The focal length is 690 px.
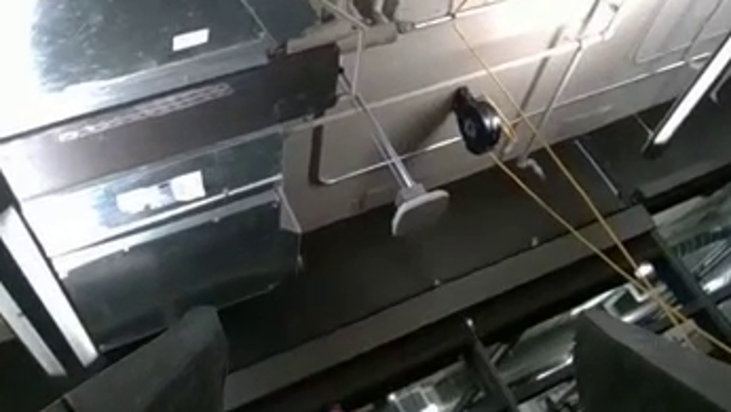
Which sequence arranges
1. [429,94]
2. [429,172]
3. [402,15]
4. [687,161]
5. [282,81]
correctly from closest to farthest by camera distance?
[282,81]
[402,15]
[429,94]
[429,172]
[687,161]

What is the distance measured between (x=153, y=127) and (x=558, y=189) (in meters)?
2.992

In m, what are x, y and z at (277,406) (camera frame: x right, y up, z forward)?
(-0.450, -1.025, 3.474)

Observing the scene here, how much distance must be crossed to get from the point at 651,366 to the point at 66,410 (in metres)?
0.068

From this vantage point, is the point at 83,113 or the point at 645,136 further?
the point at 645,136

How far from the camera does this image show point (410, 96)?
3450 mm

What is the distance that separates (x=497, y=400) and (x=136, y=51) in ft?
8.646

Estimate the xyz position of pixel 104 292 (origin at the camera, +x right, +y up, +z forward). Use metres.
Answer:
(-1.129, -0.374, 2.922)

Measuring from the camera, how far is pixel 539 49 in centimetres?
365.4

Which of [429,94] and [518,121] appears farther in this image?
[518,121]

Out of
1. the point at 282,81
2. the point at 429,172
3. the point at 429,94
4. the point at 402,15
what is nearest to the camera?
the point at 282,81

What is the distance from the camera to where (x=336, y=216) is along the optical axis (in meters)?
4.038

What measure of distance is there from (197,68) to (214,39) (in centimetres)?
12.7

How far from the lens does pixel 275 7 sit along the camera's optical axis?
6.648 ft

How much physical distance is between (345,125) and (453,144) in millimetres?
875

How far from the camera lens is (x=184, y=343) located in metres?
0.091

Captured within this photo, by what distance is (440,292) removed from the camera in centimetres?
379.8

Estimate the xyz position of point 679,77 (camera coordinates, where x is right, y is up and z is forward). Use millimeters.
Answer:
(2143, 881, 4752)

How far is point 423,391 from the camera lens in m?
3.775

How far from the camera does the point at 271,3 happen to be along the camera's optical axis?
2006mm

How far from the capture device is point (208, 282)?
3.292 m

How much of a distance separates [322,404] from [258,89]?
1794mm
